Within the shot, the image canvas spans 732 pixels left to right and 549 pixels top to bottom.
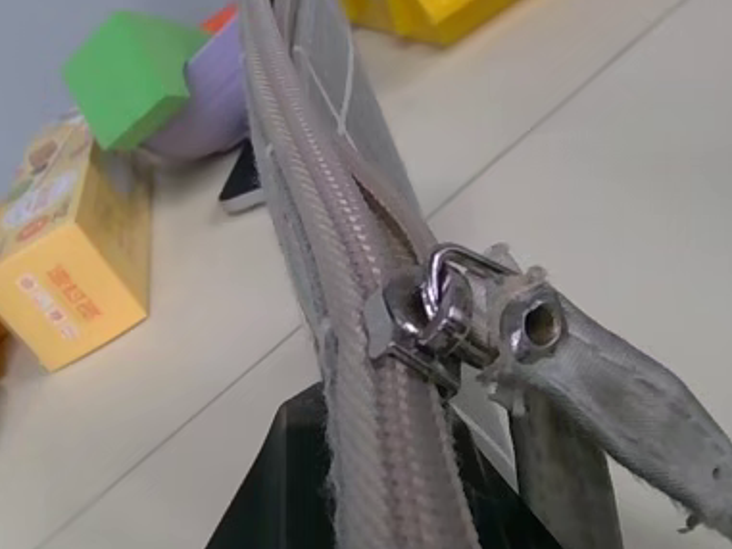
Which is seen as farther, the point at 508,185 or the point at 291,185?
the point at 508,185

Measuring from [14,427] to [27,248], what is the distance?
0.279ft

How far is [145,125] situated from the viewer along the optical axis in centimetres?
38.9

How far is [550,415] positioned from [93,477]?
247 millimetres

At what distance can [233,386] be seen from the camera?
283 mm

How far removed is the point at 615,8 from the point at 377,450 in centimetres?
37.8

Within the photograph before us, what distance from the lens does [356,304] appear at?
0.073m

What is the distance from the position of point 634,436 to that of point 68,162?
0.394 m

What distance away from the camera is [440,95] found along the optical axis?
40.4 cm

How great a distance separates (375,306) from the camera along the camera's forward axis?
0.235ft

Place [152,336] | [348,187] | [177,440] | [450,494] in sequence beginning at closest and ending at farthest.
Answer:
[450,494] < [348,187] < [177,440] < [152,336]

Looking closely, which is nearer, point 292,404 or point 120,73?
point 292,404

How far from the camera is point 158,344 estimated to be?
1.111 feet

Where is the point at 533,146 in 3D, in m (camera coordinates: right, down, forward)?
(0.067, -0.051, 0.322)

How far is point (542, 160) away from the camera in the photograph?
0.310 metres

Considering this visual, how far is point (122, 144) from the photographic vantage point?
0.395 meters

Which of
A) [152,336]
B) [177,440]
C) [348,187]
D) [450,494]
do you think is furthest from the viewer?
[152,336]

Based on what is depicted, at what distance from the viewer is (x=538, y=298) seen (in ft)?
0.221

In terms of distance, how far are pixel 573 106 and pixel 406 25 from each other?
0.512 feet

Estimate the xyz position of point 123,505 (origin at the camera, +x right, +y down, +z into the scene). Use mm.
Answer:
(-85, 82, 254)

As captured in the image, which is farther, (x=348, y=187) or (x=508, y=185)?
(x=508, y=185)

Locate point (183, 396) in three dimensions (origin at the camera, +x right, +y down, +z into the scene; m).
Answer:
(-0.072, 0.049, 0.294)

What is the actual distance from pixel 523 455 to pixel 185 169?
0.443m
